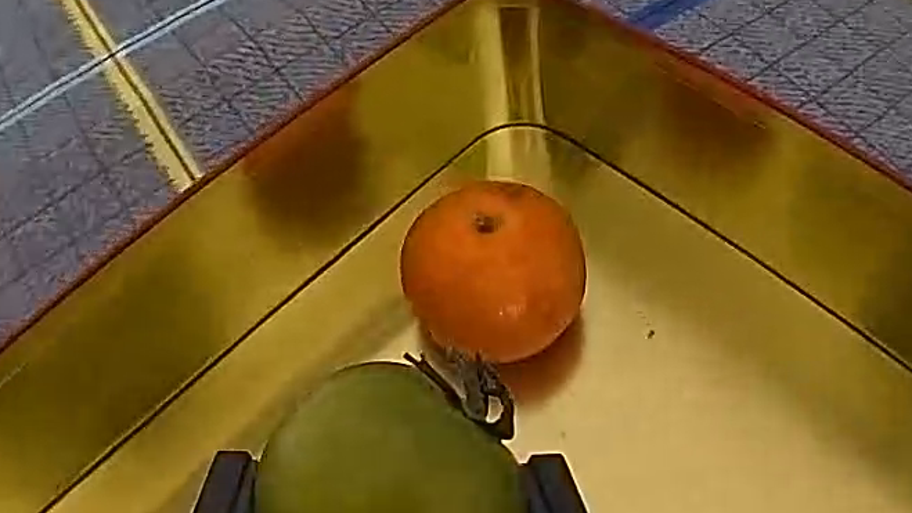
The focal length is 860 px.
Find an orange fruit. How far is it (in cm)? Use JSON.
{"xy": [494, 270], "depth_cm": 16.3}
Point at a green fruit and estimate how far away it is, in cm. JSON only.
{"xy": [386, 498], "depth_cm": 10.2}
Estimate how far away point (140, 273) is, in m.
0.160
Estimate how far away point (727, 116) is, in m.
0.154
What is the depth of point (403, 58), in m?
0.178
